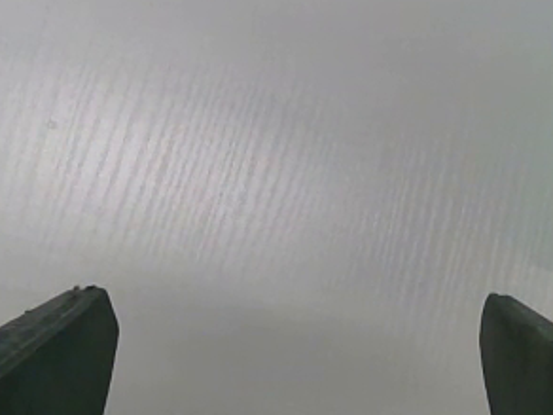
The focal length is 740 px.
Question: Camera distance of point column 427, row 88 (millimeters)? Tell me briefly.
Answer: The camera is 305 millimetres from point column 427, row 88.

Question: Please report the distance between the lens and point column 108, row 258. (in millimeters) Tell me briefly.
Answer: That's 283 millimetres.

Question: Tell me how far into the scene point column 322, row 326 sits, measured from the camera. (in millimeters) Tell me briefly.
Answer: I'd say 293 millimetres.

